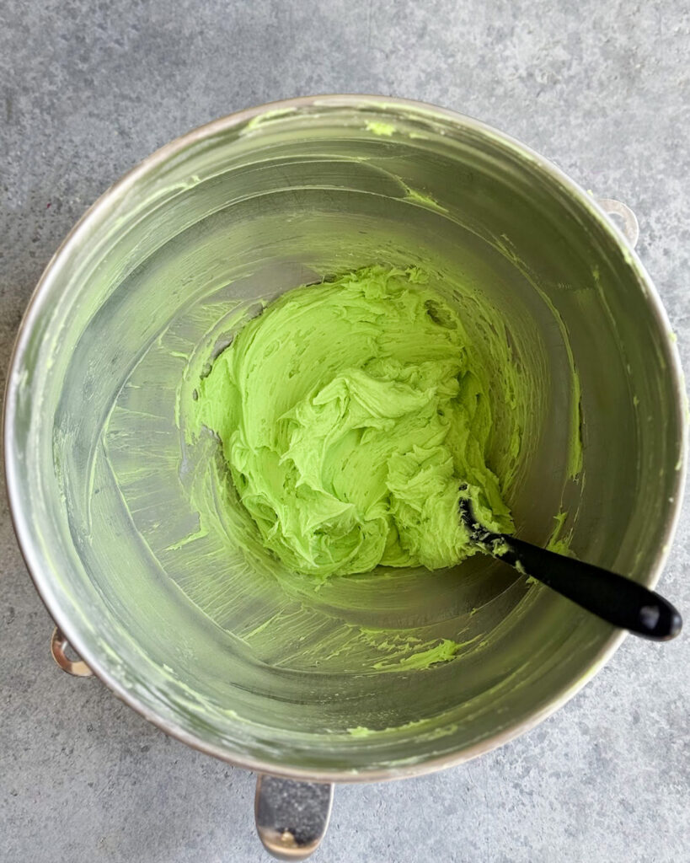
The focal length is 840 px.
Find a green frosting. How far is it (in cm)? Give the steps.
Pixel: (356, 425)
Edge pixels: (297, 290), (425, 566)
Size in the image = sqrt((425 - 297)^2 + (566 - 290)^2) = 304 px
Real size ≈ 13.3 cm
Depth = focal length * real size / size in the image = 840 * 13.3 / 304 = 36.8 cm
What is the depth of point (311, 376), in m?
0.378
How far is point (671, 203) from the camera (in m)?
0.382
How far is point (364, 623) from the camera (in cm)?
35.3
